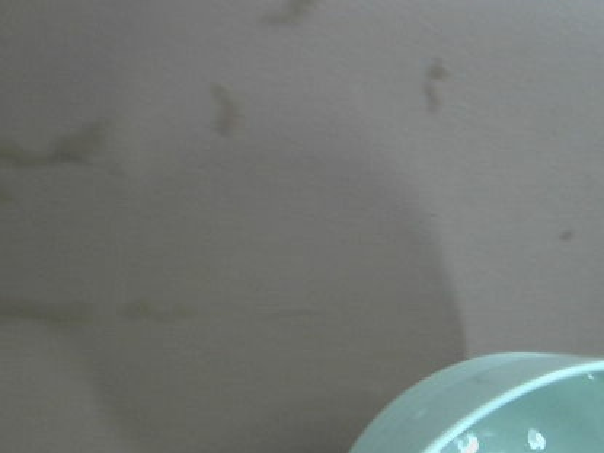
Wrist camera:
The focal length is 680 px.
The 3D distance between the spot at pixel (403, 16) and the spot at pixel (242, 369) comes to 126 mm.
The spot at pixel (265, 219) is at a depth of 218 mm.
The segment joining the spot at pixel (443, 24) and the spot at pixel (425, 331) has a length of 103 mm.
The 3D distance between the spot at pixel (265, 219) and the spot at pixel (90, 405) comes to 81 mm.
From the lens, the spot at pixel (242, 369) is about 221 mm away.
